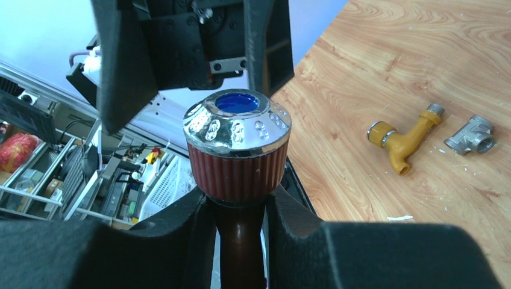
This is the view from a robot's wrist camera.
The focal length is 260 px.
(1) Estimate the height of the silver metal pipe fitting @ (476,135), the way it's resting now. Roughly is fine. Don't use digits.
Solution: twenty-five millimetres
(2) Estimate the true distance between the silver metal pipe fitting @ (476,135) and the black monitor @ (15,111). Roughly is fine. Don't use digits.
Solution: nine hundred forty-nine millimetres
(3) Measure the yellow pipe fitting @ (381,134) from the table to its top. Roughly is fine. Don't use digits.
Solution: thirty-eight millimetres
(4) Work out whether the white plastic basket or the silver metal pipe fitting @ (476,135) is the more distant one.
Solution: the white plastic basket
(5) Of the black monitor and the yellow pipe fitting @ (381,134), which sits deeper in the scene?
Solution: the black monitor
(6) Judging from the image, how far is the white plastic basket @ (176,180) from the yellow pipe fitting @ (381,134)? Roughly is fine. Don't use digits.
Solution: six hundred sixty-six millimetres
